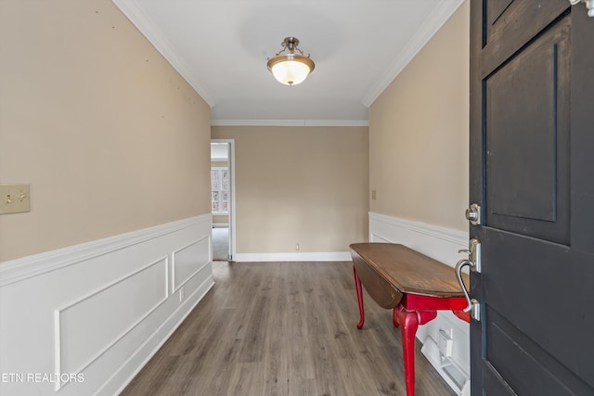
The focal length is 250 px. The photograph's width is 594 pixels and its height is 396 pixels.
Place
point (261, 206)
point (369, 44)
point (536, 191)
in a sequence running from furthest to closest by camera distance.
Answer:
point (261, 206) → point (369, 44) → point (536, 191)

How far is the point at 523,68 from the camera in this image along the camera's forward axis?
642mm

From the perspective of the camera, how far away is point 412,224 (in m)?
2.19

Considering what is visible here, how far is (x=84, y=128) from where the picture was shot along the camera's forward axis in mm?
1332

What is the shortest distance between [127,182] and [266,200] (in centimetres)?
278

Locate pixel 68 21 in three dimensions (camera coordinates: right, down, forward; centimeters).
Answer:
(-112, -86, 123)

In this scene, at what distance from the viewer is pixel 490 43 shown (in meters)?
0.77

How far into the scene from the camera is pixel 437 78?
1.82m

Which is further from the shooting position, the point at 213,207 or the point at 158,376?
the point at 213,207

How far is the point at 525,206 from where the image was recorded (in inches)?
25.0

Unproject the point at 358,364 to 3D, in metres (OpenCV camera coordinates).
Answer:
(0.44, 1.17, 1.78)

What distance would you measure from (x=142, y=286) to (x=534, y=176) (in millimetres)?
2163

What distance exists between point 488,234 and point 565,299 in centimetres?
28

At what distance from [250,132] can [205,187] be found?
5.13ft

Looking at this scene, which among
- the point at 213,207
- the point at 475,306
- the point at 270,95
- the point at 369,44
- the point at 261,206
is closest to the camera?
the point at 475,306

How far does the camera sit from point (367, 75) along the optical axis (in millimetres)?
2674

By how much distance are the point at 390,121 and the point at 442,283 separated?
1.85 metres

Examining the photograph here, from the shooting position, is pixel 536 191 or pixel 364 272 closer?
pixel 536 191

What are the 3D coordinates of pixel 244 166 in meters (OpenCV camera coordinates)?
(-0.91, -0.54, 4.34)

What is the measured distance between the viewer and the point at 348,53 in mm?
2258

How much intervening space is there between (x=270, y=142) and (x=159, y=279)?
2900mm

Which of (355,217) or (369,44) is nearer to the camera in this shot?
(369,44)

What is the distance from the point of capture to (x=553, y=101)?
553mm
